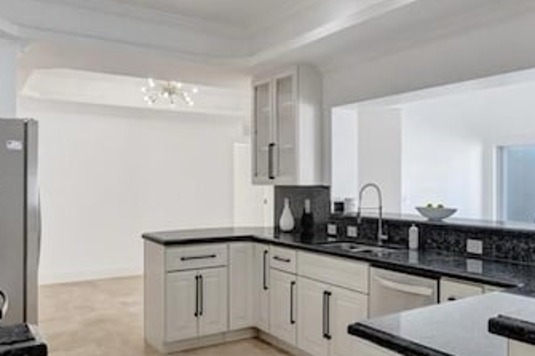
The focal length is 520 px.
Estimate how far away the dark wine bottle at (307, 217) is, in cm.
478.5
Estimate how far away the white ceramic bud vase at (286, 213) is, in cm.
489.1
